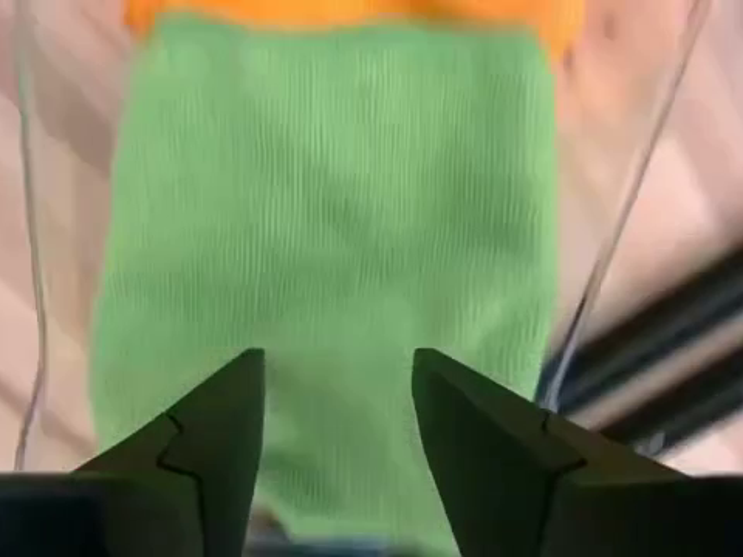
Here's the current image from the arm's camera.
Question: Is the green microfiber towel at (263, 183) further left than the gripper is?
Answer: yes

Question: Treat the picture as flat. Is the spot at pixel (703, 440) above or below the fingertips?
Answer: below

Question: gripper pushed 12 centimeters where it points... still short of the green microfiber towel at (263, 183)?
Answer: no

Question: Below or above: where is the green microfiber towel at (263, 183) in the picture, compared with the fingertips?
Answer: above

